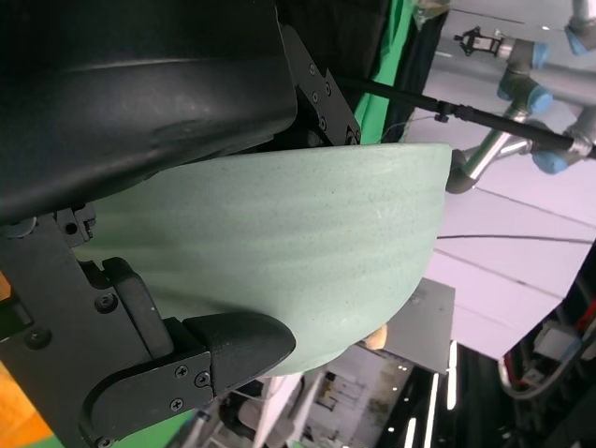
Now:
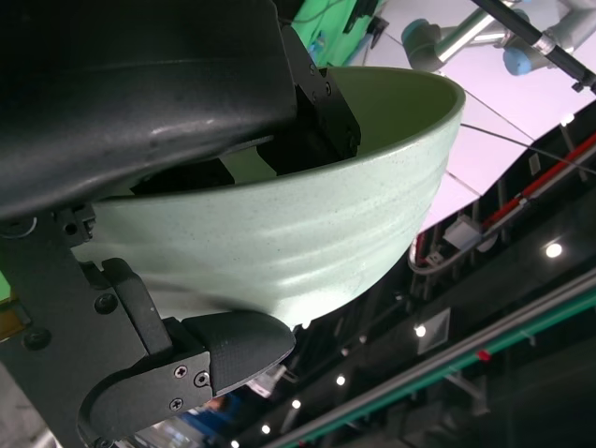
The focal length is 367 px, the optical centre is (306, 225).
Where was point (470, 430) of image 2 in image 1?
out of view
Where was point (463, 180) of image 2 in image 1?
[536, 285]
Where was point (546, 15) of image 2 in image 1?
[562, 117]
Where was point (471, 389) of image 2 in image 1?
out of view
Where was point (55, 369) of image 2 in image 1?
on the gripper
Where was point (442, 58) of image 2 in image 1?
[473, 176]
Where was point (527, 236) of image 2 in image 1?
out of view
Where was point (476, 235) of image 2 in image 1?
[574, 341]
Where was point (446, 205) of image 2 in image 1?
[527, 316]
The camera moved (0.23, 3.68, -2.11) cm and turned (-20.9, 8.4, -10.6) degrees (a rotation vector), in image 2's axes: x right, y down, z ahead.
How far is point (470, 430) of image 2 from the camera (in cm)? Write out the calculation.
Match in image 1: out of view, so can't triangulate
Depth by eye ≈ 345.1 cm
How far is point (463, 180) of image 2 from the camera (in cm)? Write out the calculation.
Match in image 1: (536, 285)
Lens distortion: small
Corrected for the turn = (536, 285) rotated by (20.9, -8.4, 10.6) degrees = (463, 184)
Parallax in y = 184 - 180 = 4 px, too small to triangulate
Depth by eye ≈ 207.1 cm
